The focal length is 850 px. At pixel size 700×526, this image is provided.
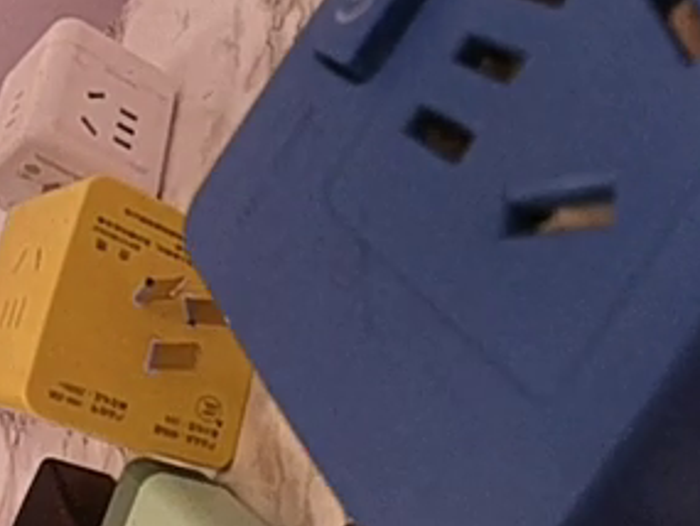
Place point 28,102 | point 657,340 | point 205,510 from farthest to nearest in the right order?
point 28,102
point 205,510
point 657,340

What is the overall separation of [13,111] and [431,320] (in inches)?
10.70

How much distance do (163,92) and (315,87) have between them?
254 mm

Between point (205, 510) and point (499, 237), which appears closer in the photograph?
point (499, 237)

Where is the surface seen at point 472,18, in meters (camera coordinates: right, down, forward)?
(0.009, -0.018, 0.062)

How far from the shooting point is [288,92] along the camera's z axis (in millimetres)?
77

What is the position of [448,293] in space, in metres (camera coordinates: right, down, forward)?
(0.006, 0.002, 0.055)

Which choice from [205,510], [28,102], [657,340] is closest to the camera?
[657,340]

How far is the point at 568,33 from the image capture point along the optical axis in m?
0.054

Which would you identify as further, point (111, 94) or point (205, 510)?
point (111, 94)

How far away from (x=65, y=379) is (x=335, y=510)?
6.7cm

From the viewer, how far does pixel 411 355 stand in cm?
5.6

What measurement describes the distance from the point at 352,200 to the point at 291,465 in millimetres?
144

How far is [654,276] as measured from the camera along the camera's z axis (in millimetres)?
44

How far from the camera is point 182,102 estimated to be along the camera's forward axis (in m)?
0.320

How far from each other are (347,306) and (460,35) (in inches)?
0.86

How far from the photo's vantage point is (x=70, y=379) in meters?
0.188

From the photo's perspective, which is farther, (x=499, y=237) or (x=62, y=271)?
(x=62, y=271)

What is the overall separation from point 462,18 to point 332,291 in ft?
0.075

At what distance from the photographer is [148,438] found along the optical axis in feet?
0.657

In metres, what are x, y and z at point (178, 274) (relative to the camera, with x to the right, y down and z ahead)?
(-0.043, 0.003, 0.209)

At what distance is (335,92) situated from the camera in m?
0.072

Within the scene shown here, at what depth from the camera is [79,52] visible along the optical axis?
28.8 cm
